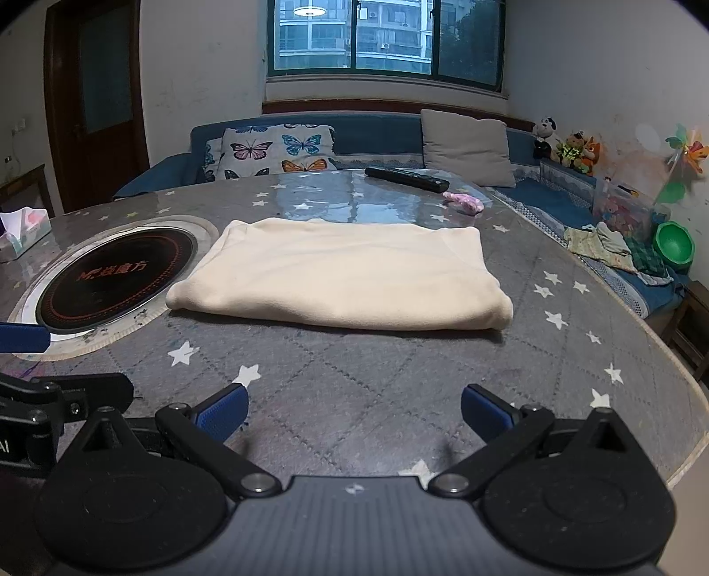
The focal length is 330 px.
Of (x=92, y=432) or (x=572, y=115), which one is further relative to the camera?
(x=572, y=115)

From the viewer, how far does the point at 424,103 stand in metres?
2.11

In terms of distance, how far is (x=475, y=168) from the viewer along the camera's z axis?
5.920 ft

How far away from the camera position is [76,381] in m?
0.10

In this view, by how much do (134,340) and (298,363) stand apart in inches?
5.91

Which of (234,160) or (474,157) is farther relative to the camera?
(474,157)

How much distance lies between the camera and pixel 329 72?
2205 mm

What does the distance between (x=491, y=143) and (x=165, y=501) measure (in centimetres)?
224.5

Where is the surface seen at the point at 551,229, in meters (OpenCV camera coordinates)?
(0.911, -0.359, 1.305)

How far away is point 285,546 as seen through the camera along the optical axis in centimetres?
3.9

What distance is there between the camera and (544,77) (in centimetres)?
180.3

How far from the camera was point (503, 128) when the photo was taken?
178.4cm

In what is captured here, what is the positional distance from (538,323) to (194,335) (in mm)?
296

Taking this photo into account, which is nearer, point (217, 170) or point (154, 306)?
point (154, 306)

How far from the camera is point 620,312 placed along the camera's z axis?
10.99 inches

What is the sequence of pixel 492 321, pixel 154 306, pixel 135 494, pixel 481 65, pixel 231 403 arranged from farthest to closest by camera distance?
pixel 481 65 → pixel 154 306 → pixel 492 321 → pixel 231 403 → pixel 135 494

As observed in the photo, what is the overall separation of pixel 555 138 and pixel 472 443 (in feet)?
8.33

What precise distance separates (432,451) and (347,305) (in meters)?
0.12

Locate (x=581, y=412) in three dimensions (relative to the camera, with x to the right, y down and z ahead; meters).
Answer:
(0.161, 0.075, 0.185)

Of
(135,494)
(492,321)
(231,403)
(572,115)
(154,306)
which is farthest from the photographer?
(572,115)

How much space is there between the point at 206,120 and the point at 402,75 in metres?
1.65

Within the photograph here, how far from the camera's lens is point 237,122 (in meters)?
1.67

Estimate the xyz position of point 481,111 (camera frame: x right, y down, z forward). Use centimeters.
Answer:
(107.4, -164.7, 227.8)
